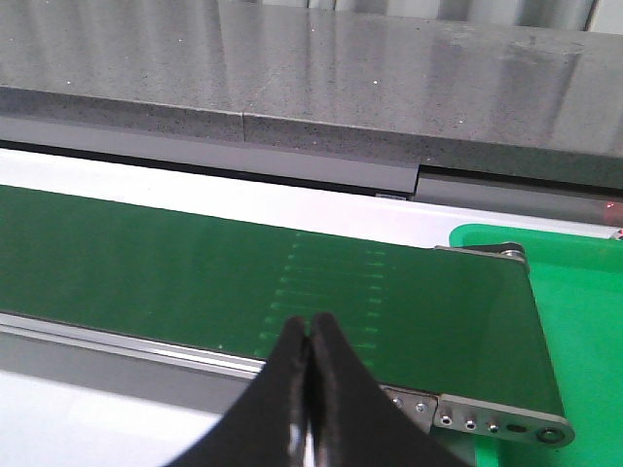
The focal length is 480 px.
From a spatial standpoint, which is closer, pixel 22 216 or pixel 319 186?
pixel 22 216

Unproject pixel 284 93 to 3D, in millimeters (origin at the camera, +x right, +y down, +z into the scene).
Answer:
(-32, -174, 649)

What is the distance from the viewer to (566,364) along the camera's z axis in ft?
1.347

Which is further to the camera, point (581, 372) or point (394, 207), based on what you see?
point (394, 207)

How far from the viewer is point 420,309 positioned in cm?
36.2

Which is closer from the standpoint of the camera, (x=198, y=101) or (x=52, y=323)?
(x=52, y=323)

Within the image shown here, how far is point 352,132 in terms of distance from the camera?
0.574 m

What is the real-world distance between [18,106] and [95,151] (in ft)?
0.357

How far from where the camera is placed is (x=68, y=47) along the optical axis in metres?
0.769

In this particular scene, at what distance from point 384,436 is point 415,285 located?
326 millimetres

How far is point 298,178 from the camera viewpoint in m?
0.639

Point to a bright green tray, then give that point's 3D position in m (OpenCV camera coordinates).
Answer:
(584, 292), at (0.277, 0.070, 0.485)

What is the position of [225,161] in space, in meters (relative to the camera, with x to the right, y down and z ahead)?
(-0.111, -0.082, 0.641)

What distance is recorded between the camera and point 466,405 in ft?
0.971

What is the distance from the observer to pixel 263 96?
63.6 cm

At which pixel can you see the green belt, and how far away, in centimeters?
[195,263], 39.7 centimeters

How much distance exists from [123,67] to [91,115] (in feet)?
0.371

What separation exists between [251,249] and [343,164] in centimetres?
24.1

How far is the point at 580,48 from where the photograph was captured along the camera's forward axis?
91.3cm
